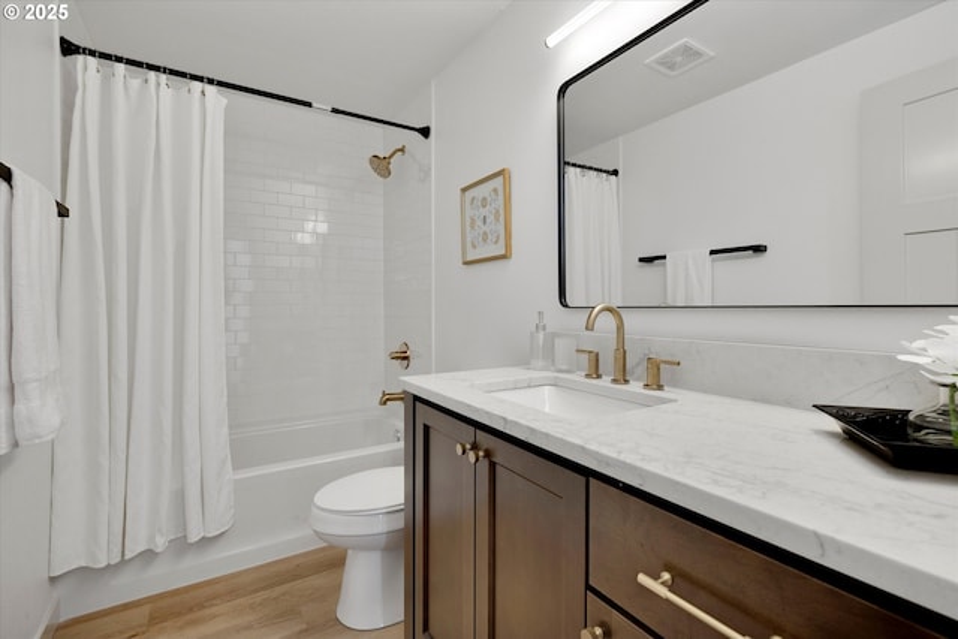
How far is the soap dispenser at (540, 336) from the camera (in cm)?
150.5
